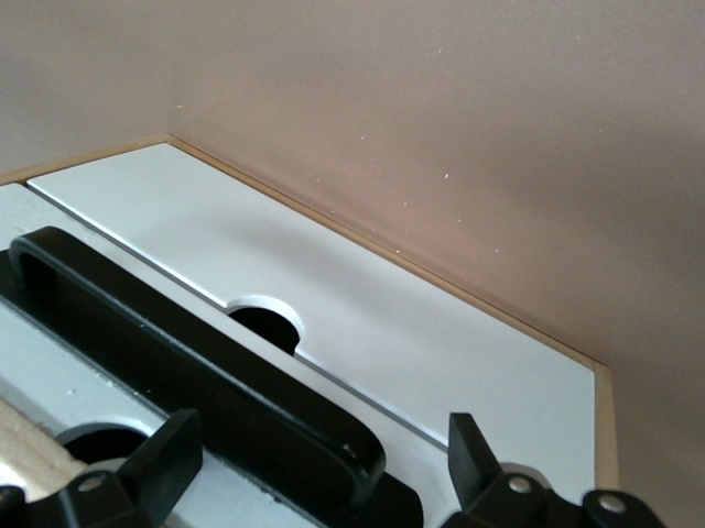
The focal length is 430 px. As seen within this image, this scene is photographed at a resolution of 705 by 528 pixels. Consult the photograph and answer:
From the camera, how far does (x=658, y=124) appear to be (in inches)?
7.35

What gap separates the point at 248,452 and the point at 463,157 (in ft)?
0.579

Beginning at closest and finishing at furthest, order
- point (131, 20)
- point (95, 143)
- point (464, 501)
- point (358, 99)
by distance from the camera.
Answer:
point (464, 501) → point (358, 99) → point (131, 20) → point (95, 143)

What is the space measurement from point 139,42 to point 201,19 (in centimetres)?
6.0

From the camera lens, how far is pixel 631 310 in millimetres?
227

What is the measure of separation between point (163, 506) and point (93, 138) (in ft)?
1.095

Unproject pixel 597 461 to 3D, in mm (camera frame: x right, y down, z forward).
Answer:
(107, 87, 187)

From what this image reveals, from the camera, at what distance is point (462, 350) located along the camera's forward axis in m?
0.215

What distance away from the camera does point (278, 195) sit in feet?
0.934

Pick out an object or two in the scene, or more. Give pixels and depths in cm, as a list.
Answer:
- white panel (441, 363): 20.4 cm
- handle (198, 341): 13.5 cm

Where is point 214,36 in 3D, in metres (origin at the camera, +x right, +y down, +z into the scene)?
(-0.087, -0.142, 0.262)

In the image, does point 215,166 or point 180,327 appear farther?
point 215,166

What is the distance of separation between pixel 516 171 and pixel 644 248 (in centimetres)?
7.4

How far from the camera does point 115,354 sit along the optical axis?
0.154 metres

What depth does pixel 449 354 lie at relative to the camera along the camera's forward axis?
0.211 metres

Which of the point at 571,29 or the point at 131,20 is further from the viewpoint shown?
the point at 131,20

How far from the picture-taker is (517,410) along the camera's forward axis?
0.195 metres

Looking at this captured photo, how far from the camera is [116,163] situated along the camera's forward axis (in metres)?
0.260
